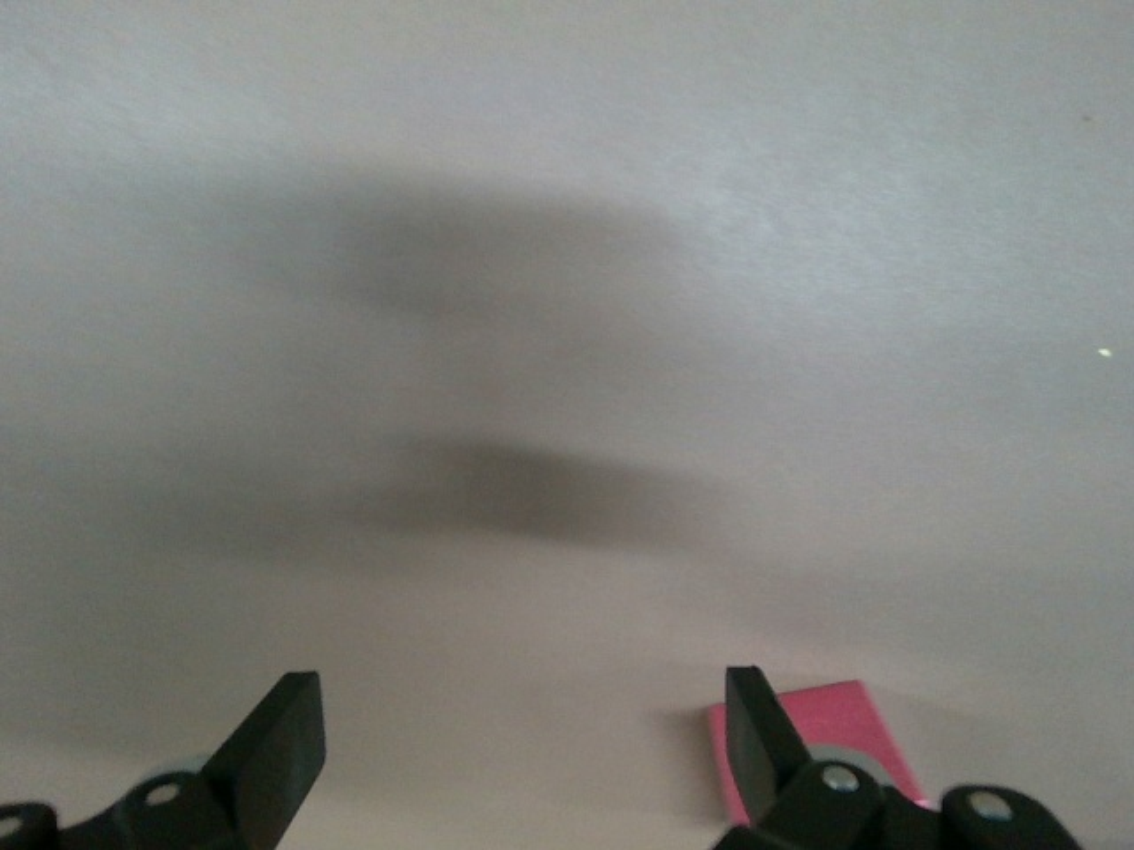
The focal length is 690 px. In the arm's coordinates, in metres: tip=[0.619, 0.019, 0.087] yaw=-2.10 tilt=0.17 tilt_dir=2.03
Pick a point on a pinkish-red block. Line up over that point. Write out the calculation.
Pinkish-red block: at (837, 716)
Going straight down, the gripper lands at: (563, 527)
Offset right in the picture ~ 0.101 m
Offset up in the picture ~ -0.066 m
Picture right, in the arm's axes = (cos(yaw), sin(yaw)) = (cos(-2.10), sin(-2.10)) = (-0.505, -0.863)
Picture up, in the arm's axes = (-sin(yaw), cos(yaw)) = (0.863, -0.505)
Move = offset right * picture right + offset up * picture up = 0.101 * (-0.505, -0.863) + (-0.066) * (0.863, -0.505) = (-0.108, -0.054) m
Goal = tip + move = (0.619, 0.019) + (-0.108, -0.054) = (0.511, -0.035) m
Length of the move = sqrt((-0.108)**2 + (-0.054)**2) = 0.121 m
Lined up before the move (within 0.02 m)? 0.121 >= 0.02, so no
